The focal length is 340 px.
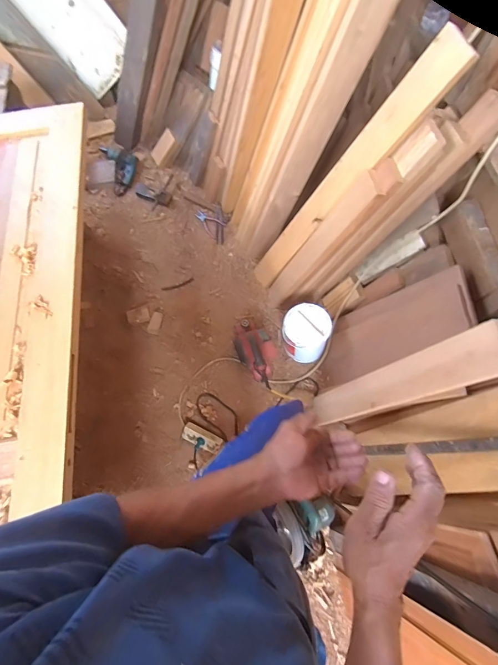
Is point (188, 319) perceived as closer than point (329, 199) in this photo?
No

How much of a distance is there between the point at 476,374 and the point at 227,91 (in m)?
1.386

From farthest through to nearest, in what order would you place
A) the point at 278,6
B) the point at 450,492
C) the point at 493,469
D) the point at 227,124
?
1. the point at 227,124
2. the point at 278,6
3. the point at 450,492
4. the point at 493,469

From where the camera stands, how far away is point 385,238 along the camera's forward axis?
1261 millimetres

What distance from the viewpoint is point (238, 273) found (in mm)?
1586

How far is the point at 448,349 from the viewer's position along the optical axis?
0.767m

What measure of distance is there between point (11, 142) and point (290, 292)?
1.063 m

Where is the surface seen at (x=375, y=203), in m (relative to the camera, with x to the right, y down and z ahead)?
(0.363, -0.371, 0.965)

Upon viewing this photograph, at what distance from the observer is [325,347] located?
1423 mm

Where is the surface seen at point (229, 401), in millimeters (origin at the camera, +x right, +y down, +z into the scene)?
(-81, 281, 1378)

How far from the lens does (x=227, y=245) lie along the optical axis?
1671 millimetres

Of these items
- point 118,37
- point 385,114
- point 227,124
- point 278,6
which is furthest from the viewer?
point 118,37

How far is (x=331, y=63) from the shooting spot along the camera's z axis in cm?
89.8

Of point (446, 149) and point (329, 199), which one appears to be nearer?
point (446, 149)

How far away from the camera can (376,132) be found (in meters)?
0.933

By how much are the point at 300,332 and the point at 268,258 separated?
393mm

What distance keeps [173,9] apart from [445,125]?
1.301 meters

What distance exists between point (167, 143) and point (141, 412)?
4.524 ft

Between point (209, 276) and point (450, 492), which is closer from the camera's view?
point (450, 492)

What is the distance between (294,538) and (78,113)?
1.539 m

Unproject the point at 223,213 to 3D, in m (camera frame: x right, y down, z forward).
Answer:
(-0.131, -0.604, 1.703)

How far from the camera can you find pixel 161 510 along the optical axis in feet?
1.376

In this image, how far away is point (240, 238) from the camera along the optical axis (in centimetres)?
164.2
